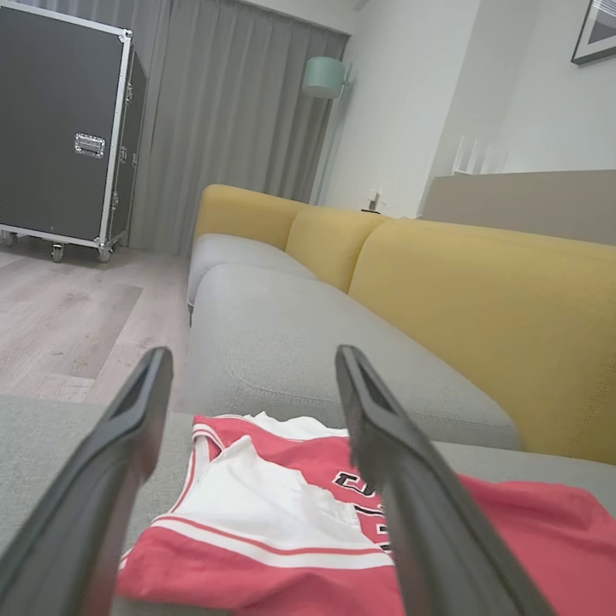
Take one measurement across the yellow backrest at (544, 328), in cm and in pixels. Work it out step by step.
Actual span: about 41.2 cm
Endpoints: (521, 435), (565, 239)
Span in the image = sqrt((565 - 521)^2 + (435 - 239)^2) = 201 px
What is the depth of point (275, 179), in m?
3.544
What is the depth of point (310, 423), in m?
0.492
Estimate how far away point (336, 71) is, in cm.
289.9
